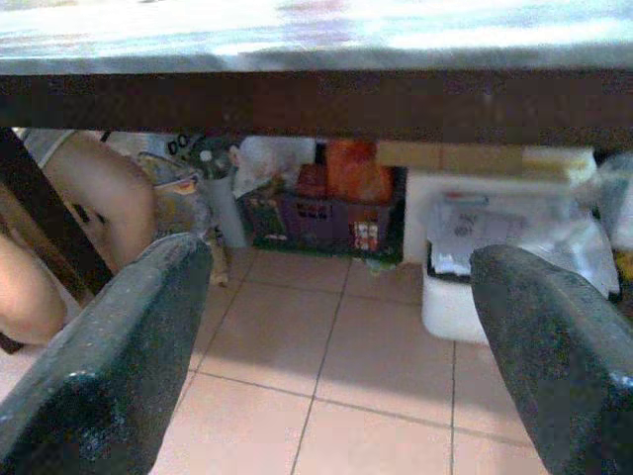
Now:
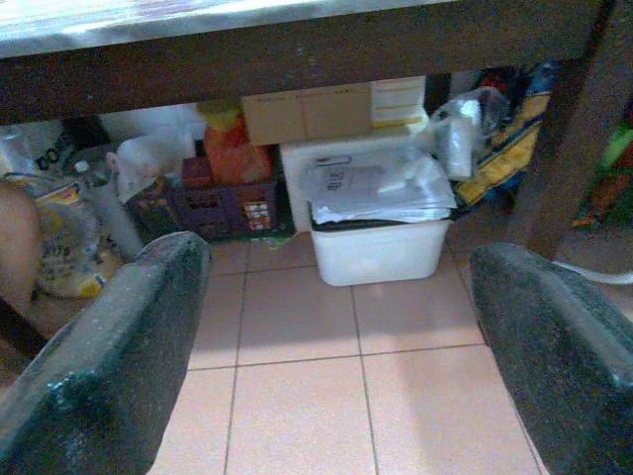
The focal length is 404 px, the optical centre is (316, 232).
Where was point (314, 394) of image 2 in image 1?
[389, 457]
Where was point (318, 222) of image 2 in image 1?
[437, 270]
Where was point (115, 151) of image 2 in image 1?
[238, 146]
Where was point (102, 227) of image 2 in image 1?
[212, 218]
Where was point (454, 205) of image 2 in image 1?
[615, 284]
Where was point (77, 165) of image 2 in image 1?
[202, 154]
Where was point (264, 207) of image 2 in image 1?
[374, 228]
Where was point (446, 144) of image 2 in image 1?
[617, 206]
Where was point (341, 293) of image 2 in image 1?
[442, 346]
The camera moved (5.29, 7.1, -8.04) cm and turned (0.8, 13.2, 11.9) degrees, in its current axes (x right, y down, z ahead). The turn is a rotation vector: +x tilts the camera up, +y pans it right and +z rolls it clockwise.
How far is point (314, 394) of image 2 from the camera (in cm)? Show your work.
Match in image 1: (389, 457)
Lens distortion: small
Without the rotation = (389, 457) rotated by (-0.8, -13.2, -11.9) degrees = (340, 448)
Parallax in y = 448 - 394 = 54 px
Pixels from centre = 448 - 232 = 216 px
Depth = (focal length × move down - pixels from centre × move ahead) / parallax = (404 × 7.1 - 216 × (-8.04)) / 54 = (2868.4 - (-1736.64)) / 54 = 4605.04 / 54 = 85.3 cm
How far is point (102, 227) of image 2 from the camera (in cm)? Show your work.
Match in image 1: (212, 218)
Lens distortion: small
Without the rotation = (212, 218) rotated by (-0.8, -13.2, -11.9) degrees = (105, 257)
Parallax in y = 257 - 227 = 30 px
Pixels from centre = 257 - 232 = 25 px
Depth = (focal length × move down - pixels from centre × move ahead) / parallax = (404 × 7.1 - 25 × (-8.04)) / 30 = (2868.4 - (-201)) / 30 = 3069.4 / 30 = 102.3 cm
